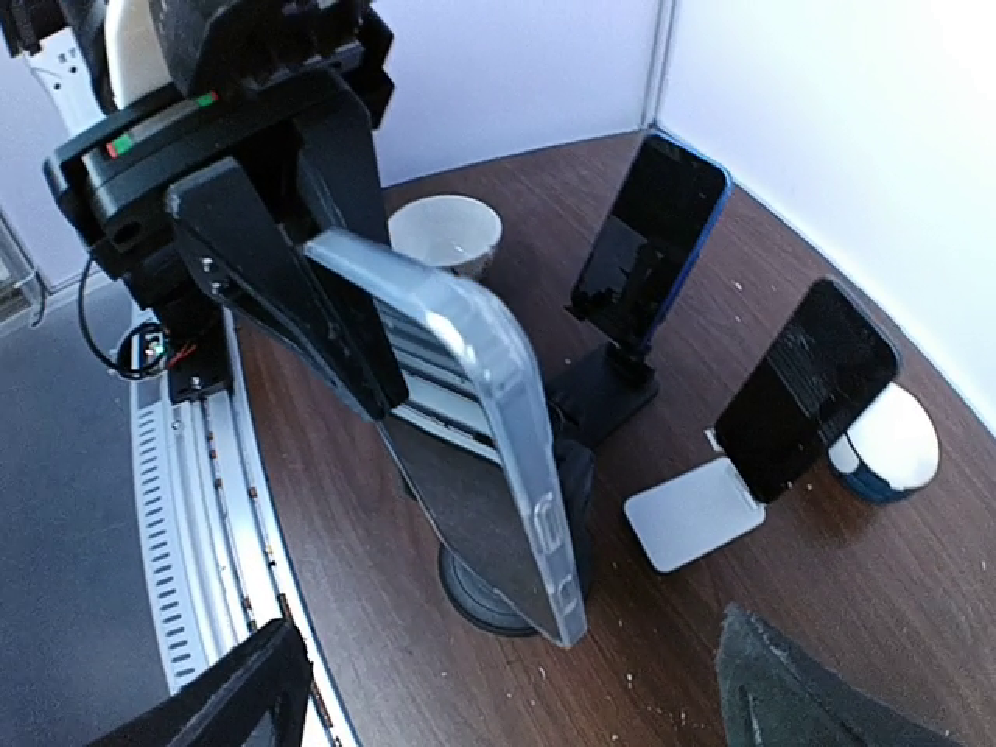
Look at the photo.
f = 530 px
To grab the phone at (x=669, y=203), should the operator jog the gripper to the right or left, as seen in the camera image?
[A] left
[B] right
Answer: B
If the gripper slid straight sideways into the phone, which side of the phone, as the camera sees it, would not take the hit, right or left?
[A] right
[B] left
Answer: A
